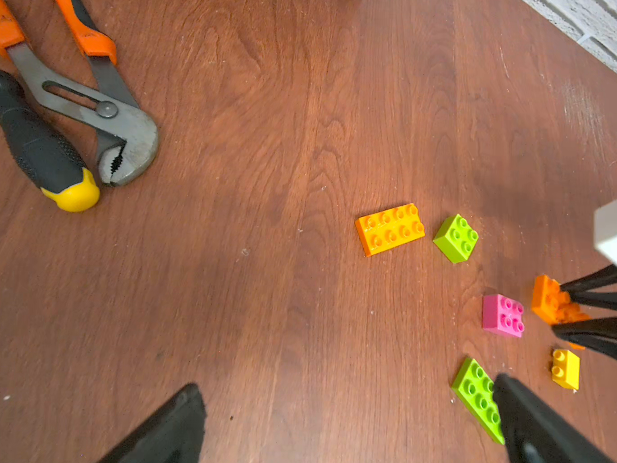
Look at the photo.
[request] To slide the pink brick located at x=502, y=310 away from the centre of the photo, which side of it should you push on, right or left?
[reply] left
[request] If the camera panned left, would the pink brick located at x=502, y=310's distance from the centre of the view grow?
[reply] yes
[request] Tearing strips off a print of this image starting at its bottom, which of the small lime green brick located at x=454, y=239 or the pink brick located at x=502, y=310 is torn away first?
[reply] the pink brick
